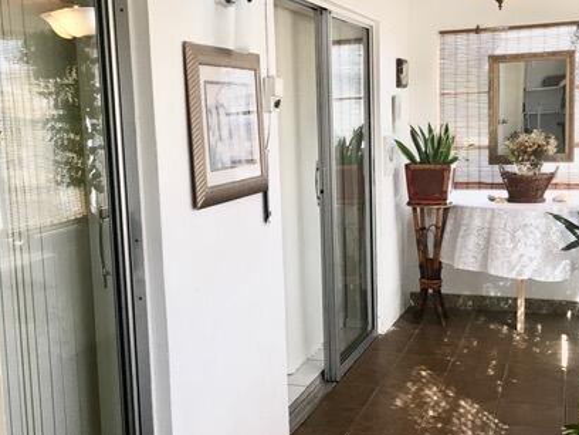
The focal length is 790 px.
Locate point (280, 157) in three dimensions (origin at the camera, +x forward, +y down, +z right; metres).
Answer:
(3.88, -0.30, -0.05)

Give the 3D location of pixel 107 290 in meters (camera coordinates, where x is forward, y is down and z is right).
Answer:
(2.21, 0.21, -0.51)

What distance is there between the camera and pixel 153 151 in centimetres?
223

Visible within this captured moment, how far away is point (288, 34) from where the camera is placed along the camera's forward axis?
389cm

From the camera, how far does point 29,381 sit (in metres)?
1.90

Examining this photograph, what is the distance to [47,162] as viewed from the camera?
6.38 ft

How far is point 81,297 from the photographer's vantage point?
2110mm

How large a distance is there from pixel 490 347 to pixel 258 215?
2.32 m

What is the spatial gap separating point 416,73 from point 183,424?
3881mm

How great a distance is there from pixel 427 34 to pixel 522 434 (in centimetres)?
311

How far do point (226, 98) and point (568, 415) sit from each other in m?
2.24

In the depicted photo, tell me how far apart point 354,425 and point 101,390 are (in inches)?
67.1

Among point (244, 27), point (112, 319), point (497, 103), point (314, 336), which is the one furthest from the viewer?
point (497, 103)

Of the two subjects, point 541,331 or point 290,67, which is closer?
point 290,67

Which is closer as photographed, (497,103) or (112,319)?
(112,319)

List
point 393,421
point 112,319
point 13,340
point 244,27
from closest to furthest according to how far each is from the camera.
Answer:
point 13,340, point 112,319, point 244,27, point 393,421

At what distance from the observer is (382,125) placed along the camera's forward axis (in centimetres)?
495

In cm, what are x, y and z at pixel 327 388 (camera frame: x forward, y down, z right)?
(410, 89, 19)

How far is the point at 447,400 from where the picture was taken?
3921mm

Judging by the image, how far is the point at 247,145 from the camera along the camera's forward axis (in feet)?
9.33

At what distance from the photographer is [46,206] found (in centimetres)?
194

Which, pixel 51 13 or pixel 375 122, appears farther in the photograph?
pixel 375 122

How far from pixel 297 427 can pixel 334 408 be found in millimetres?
290
